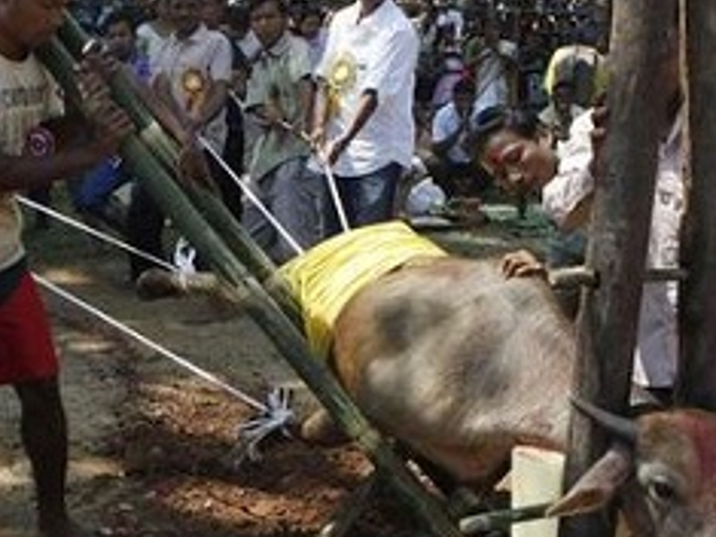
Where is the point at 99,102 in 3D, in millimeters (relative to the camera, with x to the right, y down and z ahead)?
(-744, -480, 4859)

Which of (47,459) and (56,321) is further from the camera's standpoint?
(56,321)

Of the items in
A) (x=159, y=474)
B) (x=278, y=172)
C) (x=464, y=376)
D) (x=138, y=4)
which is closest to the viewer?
(x=464, y=376)

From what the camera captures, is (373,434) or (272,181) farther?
(272,181)

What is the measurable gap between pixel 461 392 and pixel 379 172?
10.3ft

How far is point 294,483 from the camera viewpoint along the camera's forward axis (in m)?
5.96

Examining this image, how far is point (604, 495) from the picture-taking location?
3809mm

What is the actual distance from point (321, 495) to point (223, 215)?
1097 millimetres

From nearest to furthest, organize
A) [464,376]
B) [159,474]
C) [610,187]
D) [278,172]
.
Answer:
1. [610,187]
2. [464,376]
3. [159,474]
4. [278,172]

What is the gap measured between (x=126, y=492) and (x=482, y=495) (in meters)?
1.48

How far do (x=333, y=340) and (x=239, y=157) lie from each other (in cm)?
624

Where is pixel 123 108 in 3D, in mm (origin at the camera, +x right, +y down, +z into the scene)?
(-695, -477, 5023)

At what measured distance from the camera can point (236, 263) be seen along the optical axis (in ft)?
16.5

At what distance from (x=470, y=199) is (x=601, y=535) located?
27.8ft

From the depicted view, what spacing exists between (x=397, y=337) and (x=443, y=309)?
0.50 feet

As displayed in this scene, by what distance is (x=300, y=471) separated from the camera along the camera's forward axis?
6.05m

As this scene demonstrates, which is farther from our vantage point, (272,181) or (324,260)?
(272,181)

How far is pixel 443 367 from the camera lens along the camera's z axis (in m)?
4.74

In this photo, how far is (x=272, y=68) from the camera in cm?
1002

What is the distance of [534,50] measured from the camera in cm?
1786

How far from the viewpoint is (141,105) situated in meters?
5.25

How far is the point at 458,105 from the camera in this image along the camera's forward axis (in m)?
14.0

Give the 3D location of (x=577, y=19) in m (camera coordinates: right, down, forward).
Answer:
(2.30, -2.63, 18.47)
